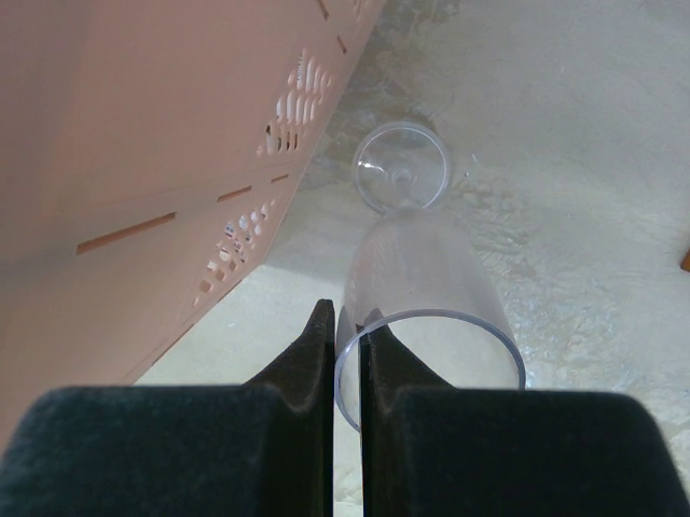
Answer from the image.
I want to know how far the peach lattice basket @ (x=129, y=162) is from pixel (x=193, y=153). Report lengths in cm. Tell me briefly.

~3.0 centimeters

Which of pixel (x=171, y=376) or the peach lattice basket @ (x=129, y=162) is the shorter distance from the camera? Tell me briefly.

Looks like the peach lattice basket @ (x=129, y=162).

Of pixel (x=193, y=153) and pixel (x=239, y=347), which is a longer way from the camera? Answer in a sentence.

That would be pixel (x=239, y=347).

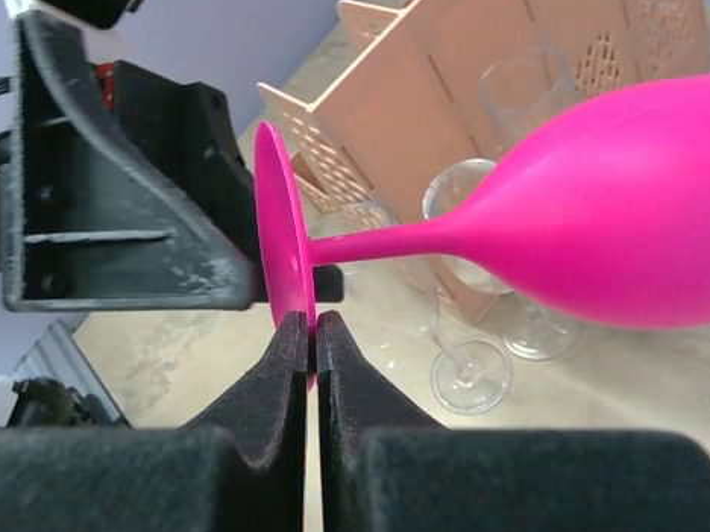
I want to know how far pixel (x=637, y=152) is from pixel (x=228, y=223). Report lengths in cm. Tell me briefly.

~15.8 centimeters

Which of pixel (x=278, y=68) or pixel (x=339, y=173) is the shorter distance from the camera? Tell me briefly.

Looks like pixel (x=339, y=173).

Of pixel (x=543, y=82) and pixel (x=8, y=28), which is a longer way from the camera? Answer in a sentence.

That would be pixel (x=8, y=28).

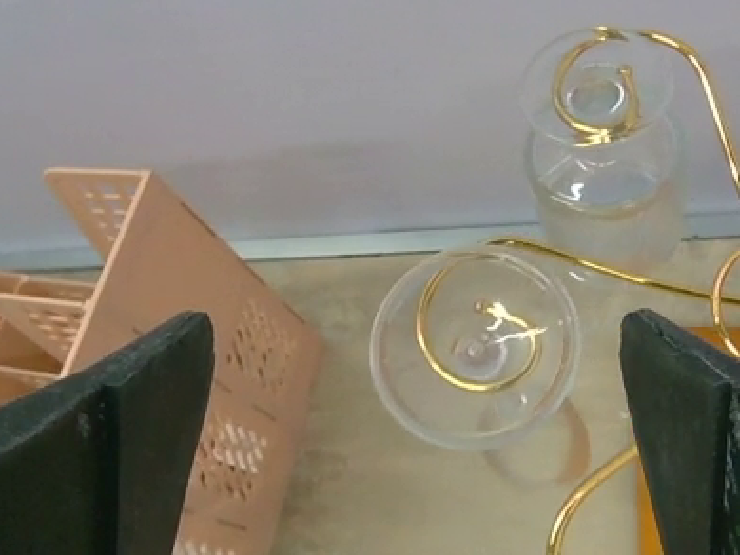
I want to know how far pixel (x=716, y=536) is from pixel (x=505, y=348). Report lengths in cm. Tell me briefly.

~14.6 centimeters

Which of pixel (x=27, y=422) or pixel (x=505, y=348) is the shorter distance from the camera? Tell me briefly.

Looks like pixel (x=27, y=422).

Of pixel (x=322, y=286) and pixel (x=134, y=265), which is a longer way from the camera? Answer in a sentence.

That would be pixel (x=322, y=286).

